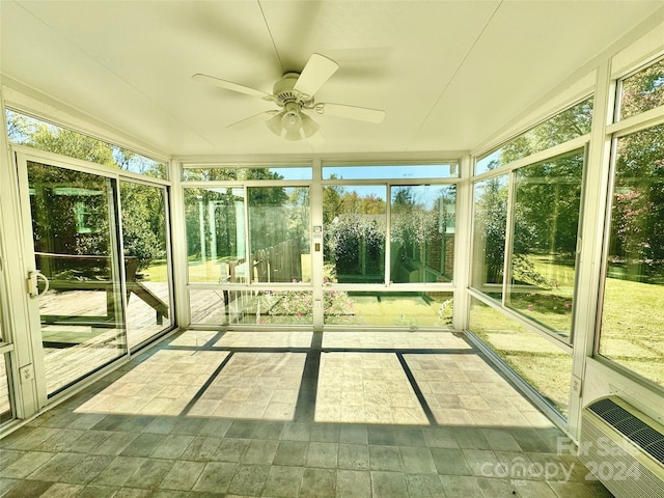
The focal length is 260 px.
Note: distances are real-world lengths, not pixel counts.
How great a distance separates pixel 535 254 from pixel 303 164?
9.50 ft

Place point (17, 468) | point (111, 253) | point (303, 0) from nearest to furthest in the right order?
point (303, 0) < point (17, 468) < point (111, 253)

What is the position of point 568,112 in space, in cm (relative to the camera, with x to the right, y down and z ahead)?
(179, -104, 199)

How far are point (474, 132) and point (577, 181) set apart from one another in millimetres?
1267

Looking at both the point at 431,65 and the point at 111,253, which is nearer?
the point at 431,65

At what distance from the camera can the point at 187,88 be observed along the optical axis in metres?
1.93

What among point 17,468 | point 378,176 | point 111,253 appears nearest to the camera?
point 17,468

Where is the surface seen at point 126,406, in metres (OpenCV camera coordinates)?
(-1.73, 1.32, 2.21)

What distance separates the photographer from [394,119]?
251 centimetres

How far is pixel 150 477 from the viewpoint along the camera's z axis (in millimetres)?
1574

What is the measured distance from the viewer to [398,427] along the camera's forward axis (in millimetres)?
1971

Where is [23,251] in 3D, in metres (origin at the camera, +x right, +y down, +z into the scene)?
(-2.36, 0.02, 2.01)

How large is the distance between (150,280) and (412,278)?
3577 millimetres

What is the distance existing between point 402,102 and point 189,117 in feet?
6.30

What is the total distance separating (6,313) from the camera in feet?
6.31

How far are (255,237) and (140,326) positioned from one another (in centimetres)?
181

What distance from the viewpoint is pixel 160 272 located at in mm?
3631

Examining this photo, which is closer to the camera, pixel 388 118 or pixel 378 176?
pixel 388 118

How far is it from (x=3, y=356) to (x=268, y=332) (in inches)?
96.5

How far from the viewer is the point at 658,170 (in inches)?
57.1

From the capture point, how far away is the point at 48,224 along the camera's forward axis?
2240 mm

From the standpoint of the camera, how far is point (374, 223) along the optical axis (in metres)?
3.77

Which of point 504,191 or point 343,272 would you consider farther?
point 343,272
